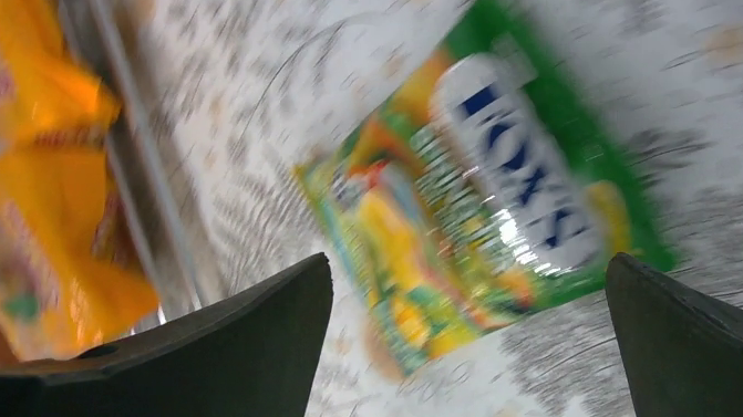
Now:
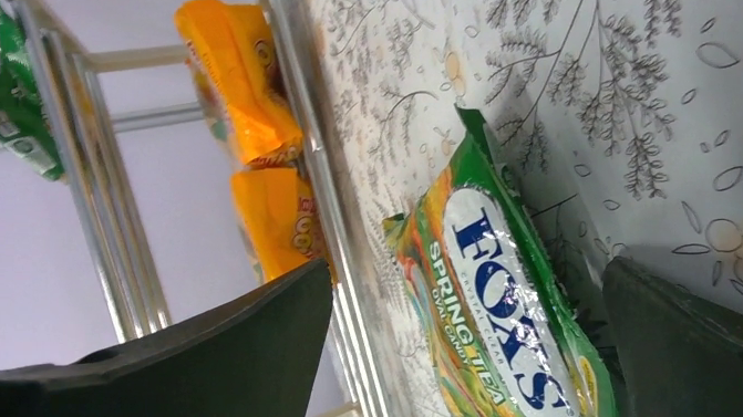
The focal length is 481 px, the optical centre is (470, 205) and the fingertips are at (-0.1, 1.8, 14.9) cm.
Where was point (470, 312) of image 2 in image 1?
[480, 177]
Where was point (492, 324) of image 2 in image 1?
[508, 179]
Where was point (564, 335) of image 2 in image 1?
[581, 165]
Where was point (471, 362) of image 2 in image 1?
[468, 239]
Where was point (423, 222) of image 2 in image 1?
[399, 119]
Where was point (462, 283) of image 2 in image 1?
[467, 153]
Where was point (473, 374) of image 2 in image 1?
[468, 254]
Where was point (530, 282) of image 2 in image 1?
[546, 126]
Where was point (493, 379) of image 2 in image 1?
[496, 246]
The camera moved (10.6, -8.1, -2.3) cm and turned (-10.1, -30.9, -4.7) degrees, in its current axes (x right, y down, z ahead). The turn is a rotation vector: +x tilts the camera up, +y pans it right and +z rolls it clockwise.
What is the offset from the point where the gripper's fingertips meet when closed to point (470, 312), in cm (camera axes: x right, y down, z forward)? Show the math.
Match in image 1: (480, 177)
Lens distortion: small
Corrected for the turn = (480, 177) rotated by (10.1, 30.9, 4.7) degrees = (784, 88)
Disparity in x = 784 - 470 = 314 px
Pixels from centre = 784 - 470 = 314 px
Depth = (focal length · move right - pixels from centre · move ahead) / disparity = (481 · 10.6 - 314 · (-2.3)) / 314 = (5098.6 - (-722.2)) / 314 = 5820.8 / 314 = 18.5 cm
Right of the camera = (x - centre x) · depth / focal length = (470 - 470) · 18.5 / 481 = 0.0 cm
Down from the camera = (y - centre y) · depth / focal length = (312 - 205) · 18.5 / 481 = 4.1 cm
Offset = (right, down, depth) - fingertips = (0.0, 4.1, 18.5) - (-0.1, 1.8, 14.9) = (0.1, 2.3, 3.6) cm
Between the fingers? no
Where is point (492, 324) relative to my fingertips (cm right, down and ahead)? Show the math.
Match in image 1: (508, 179)
Lens distortion: small
Corrected for the turn = (508, 179) rotated by (10.1, 30.9, 4.7) degrees = (826, 91)
Disparity in x = 826 - 492 = 334 px
Pixels from centre = 826 - 470 = 356 px
Depth = (focal length · move right - pixels from centre · move ahead) / disparity = (481 · 10.6 - 356 · (-2.3)) / 334 = (5098.6 - (-818.8)) / 334 = 5917.4 / 334 = 17.7 cm
Right of the camera = (x - centre x) · depth / focal length = (492 - 470) · 17.7 / 481 = 0.8 cm
Down from the camera = (y - centre y) · depth / focal length = (324 - 205) · 17.7 / 481 = 4.4 cm
Offset = (right, down, depth) - fingertips = (0.8, 4.4, 17.7) - (-0.1, 1.8, 14.9) = (0.9, 2.6, 2.8) cm
Between the fingers? no
